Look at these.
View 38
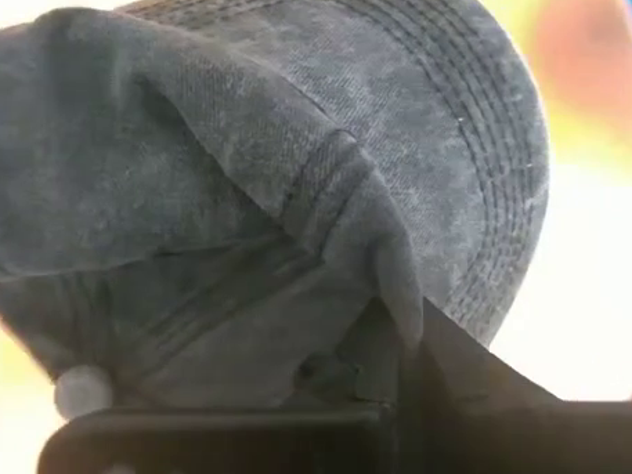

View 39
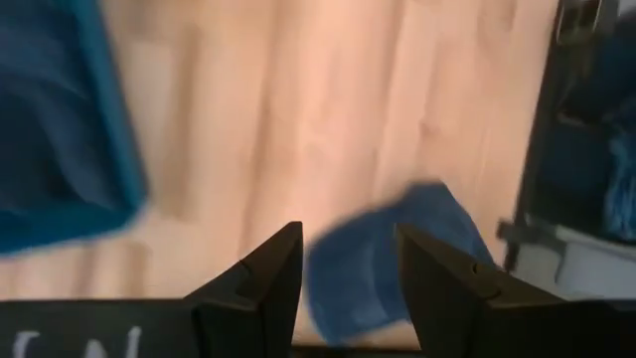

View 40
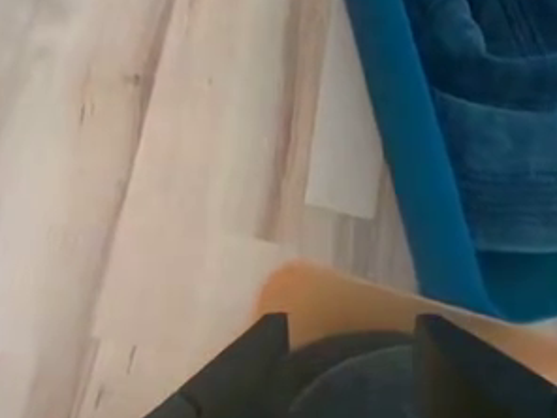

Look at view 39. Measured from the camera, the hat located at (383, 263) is 13.2 in away.
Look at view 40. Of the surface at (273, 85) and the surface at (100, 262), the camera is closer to the surface at (100, 262).
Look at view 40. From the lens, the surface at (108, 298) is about 11.6 in away.
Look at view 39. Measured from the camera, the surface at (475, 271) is 2.7 in away.
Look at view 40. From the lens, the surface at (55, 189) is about 12.0 in away.
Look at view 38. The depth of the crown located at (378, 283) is 3.7 in.
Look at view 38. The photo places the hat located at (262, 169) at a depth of 3.8 in.
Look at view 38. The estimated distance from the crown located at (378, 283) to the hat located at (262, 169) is 1.4 in.
